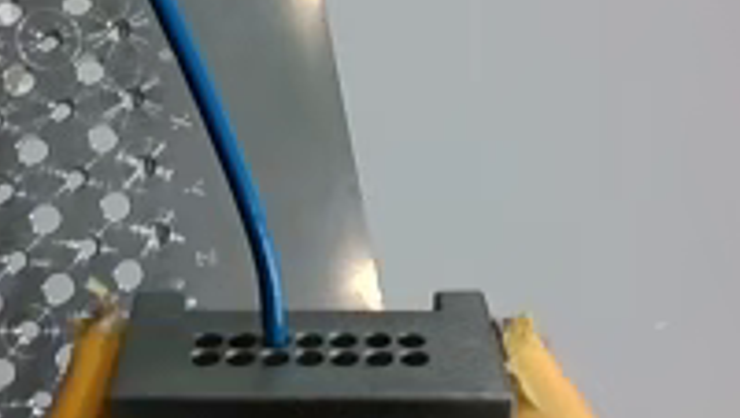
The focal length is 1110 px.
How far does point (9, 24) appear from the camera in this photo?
306 millimetres

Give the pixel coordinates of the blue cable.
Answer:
[190,61]

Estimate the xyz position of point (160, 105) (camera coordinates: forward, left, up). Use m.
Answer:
(0.316, 0.060, 0.030)

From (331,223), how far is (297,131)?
29 mm

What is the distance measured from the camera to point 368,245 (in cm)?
33.1

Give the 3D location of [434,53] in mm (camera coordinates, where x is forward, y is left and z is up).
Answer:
(798, -46, 111)

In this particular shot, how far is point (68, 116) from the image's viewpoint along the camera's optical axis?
311mm

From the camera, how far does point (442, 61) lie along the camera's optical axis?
0.799m

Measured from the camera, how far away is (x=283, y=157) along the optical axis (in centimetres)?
32.6

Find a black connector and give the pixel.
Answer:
(312, 379)

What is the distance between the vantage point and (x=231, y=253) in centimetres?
32.0

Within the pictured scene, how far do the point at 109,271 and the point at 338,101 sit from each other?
0.276 ft

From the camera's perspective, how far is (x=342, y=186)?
13.00 inches

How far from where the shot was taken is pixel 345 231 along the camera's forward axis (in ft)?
1.081
